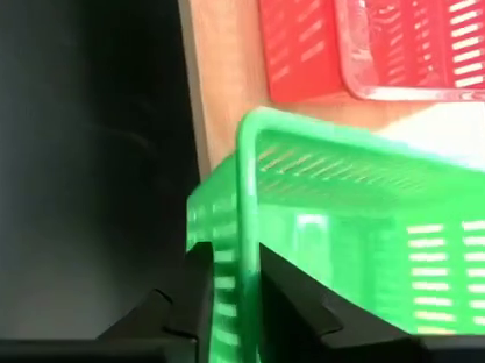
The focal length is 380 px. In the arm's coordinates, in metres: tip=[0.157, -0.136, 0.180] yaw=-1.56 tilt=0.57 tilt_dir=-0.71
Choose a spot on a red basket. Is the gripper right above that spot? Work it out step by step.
Red basket: pixel (450, 47)
Where the gripper would land: (118, 235)
Offset right in the picture ≈ 0.157 m
Offset up in the picture ≈ 0.109 m
Picture right, in the arm's axes = (cos(yaw), sin(yaw)) = (cos(-1.56), sin(-1.56)) = (0.011, -1.000)
Picture up, in the arm's axes = (-sin(yaw), cos(yaw)) = (1.000, 0.011)
Move = offset right × picture right + offset up × picture up = 0.157 × (0.011, -1.000) + 0.109 × (1.000, 0.011) = (0.111, -0.156) m
New position = tip + move = (0.157, -0.136) + (0.111, -0.156) = (0.268, -0.292) m
Length of the move = √(0.111² + (-0.156)²) = 0.191 m
Lined up (within 0.02 m)? 0.191 ≥ 0.02, so no
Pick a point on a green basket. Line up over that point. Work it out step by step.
Green basket: pixel (404, 223)
Where the gripper would land: (118, 235)
Offset right in the picture ≈ 0.120 m
Offset up in the picture ≈ 0.010 m
Picture right, in the arm's axes = (cos(yaw), sin(yaw)) = (cos(-1.56), sin(-1.56)) = (0.011, -1.000)
Picture up, in the arm's axes = (-sin(yaw), cos(yaw)) = (1.000, 0.011)
Move = offset right × picture right + offset up × picture up = 0.120 × (0.011, -1.000) + 0.010 × (1.000, 0.011) = (0.011, -0.120) m
New position = tip + move = (0.157, -0.136) + (0.011, -0.120) = (0.168, -0.256) m
Length of the move = √(0.011² + (-0.120)²) = 0.121 m
Lined up already (within 0.02 m)? 0.121 ≥ 0.02, so no
